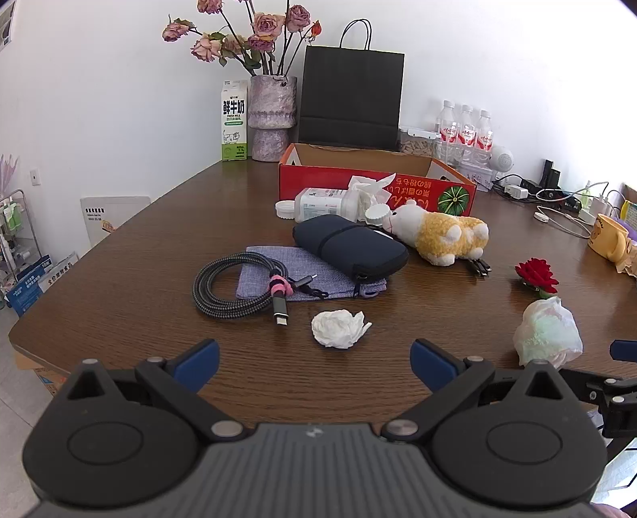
what depth is the spot at pixel (125, 176) at
A. 944 millimetres B. 582 millimetres C. 221 millimetres D. 359 millimetres

A

Report the point-to-point distance between the spot at pixel (275, 183) and the spot at pixel (188, 60).
A. 1961 millimetres B. 330 millimetres C. 1083 millimetres D. 598 millimetres

D

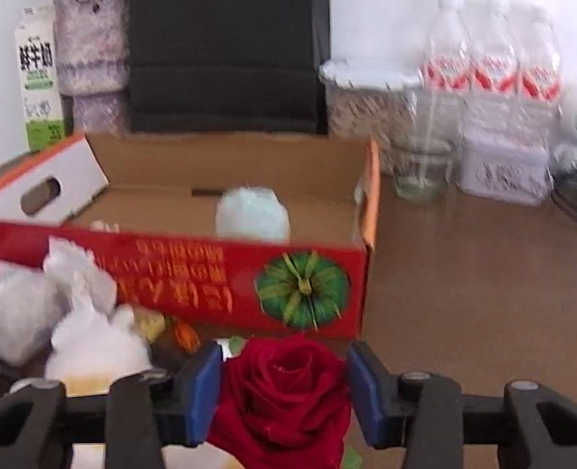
what depth is the spot at pixel (330, 105) at
A. 342 millimetres B. 578 millimetres C. 976 millimetres

B

Report the point-to-point distance between the spot at pixel (535, 350) and the spot at pixel (563, 67).
A. 57 millimetres B. 230 millimetres C. 115 millimetres D. 462 millimetres

D

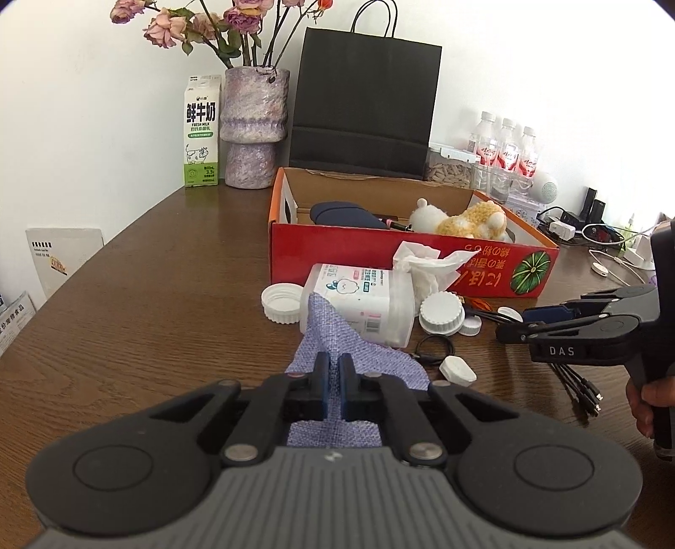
what depth is the spot at pixel (293, 14) at
A. 479 millimetres B. 883 millimetres C. 1629 millimetres

A

Report the point-to-point distance between the spot at pixel (103, 223) and the spot at pixel (144, 303).
A. 458 millimetres B. 697 millimetres C. 301 millimetres D. 1059 millimetres

B

